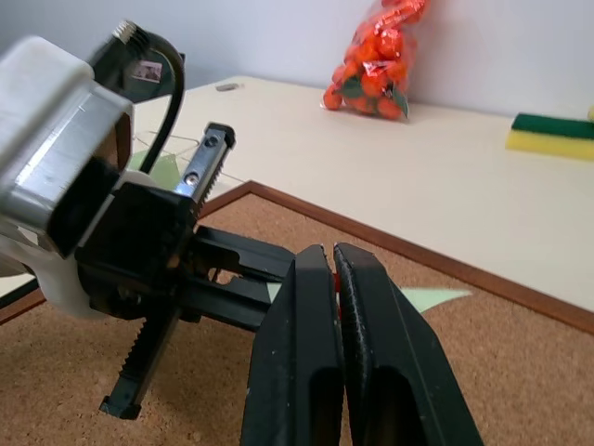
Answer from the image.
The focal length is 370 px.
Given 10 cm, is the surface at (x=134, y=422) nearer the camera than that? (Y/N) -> N
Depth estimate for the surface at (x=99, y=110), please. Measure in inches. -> around 4 in
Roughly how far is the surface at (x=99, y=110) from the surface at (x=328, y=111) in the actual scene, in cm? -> around 57 cm
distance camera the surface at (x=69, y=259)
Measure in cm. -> around 13 cm
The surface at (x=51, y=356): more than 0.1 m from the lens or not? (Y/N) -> Y
